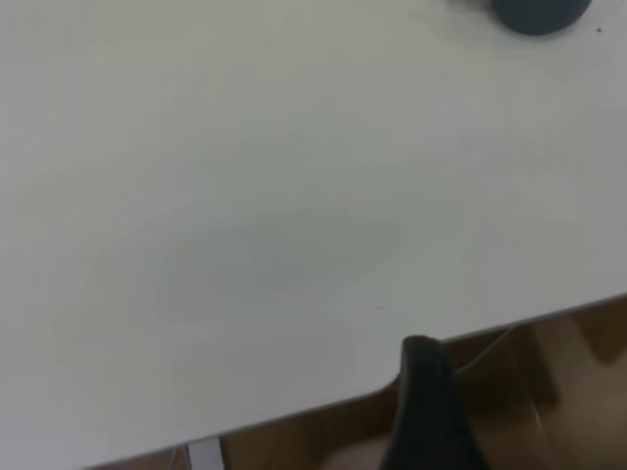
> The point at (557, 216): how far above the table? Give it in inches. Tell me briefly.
Measured up from the table, the point at (557, 216) is at 0.0 in.
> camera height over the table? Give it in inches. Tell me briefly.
The camera is 18.1 in above the table.
